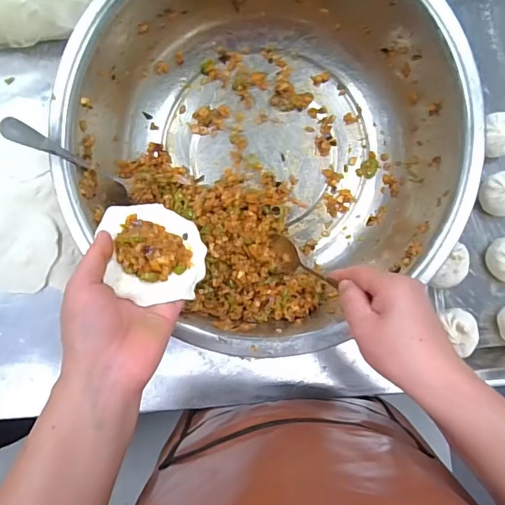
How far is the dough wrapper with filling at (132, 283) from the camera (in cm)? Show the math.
Edges: (95, 234), (199, 234)
Actual span ≈ 8.5 cm
Span in pixels = 199 - 95 = 104 px
Focal length ≈ 440 px
Distance from the camera = focal length * actual span / span in pixels = 440 * 8.5 / 104 = 36.0 cm
